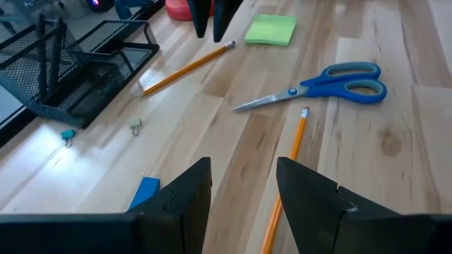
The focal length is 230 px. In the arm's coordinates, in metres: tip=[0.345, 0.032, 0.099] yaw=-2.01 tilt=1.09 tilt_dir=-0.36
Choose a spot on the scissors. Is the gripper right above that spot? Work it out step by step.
Scissors: pixel (333, 84)
Going straight down, the gripper lands at: (260, 241)
Error right in the image ≈ 0.110 m
Error up in the image ≈ 0.173 m
Image right, in the arm's axes = (cos(yaw), sin(yaw)) = (cos(-2.01), sin(-2.01)) = (-0.425, -0.905)
Image up, in the arm's axes = (-sin(yaw), cos(yaw)) = (0.905, -0.425)
Move = error right * image right + error up * image up = 0.110 * (-0.425, -0.905) + 0.173 * (0.905, -0.425) = (0.110, -0.173) m
New position = tip + move = (0.345, 0.032) + (0.110, -0.173) = (0.455, -0.141) m
Distance to move = sqrt(0.110^2 + (-0.173)^2) = 0.205 m
Lined up (within 0.02 m)? 0.205 >= 0.02, so no
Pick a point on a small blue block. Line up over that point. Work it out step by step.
Small blue block: pixel (150, 184)
Going straight down, the gripper lands at: (260, 241)
Error right in the image ≈ -0.109 m
Error up in the image ≈ 0.059 m
Image right, in the arm's axes = (cos(yaw), sin(yaw)) = (cos(-2.01), sin(-2.01)) = (-0.425, -0.905)
Image up, in the arm's axes = (-sin(yaw), cos(yaw)) = (0.905, -0.425)
Move = error right * image right + error up * image up = -0.109 * (-0.425, -0.905) + 0.059 * (0.905, -0.425) = (0.100, 0.074) m
New position = tip + move = (0.345, 0.032) + (0.100, 0.074) = (0.445, 0.106) m
Distance to move = sqrt(0.100^2 + 0.074^2) = 0.124 m
Lined up already (within 0.02 m)? 0.124 >= 0.02, so no
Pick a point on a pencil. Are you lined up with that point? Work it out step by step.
Pencil: pixel (209, 56)
Going straight down, the gripper lands at: (260, 241)
Error right in the image ≈ -0.055 m
Error up in the image ≈ 0.287 m
Image right, in the arm's axes = (cos(yaw), sin(yaw)) = (cos(-2.01), sin(-2.01)) = (-0.425, -0.905)
Image up, in the arm's axes = (-sin(yaw), cos(yaw)) = (0.905, -0.425)
Move = error right * image right + error up * image up = -0.055 * (-0.425, -0.905) + 0.287 * (0.905, -0.425) = (0.283, -0.072) m
New position = tip + move = (0.345, 0.032) + (0.283, -0.072) = (0.628, -0.040) m
Distance to move = sqrt(0.283^2 + (-0.072)^2) = 0.292 m
Lined up (within 0.02 m)? 0.292 >= 0.02, so no
